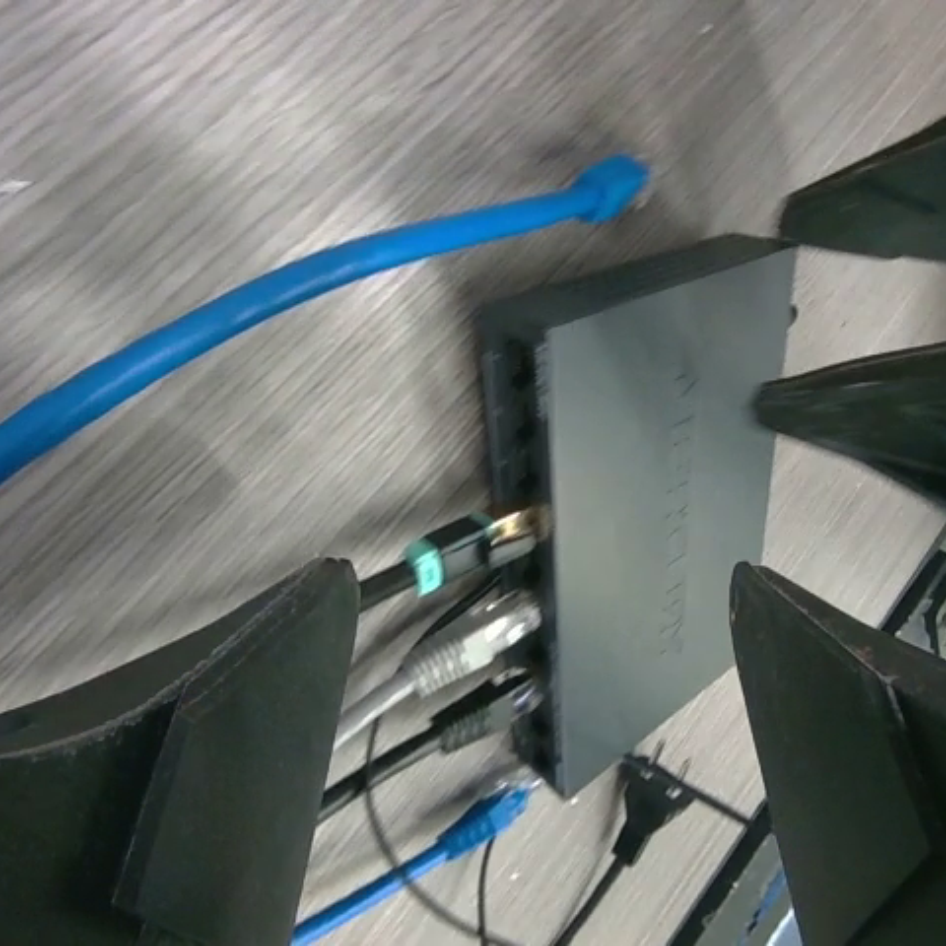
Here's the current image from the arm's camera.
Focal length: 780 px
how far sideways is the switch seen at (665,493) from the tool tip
35mm right.
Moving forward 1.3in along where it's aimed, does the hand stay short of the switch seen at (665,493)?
Yes.
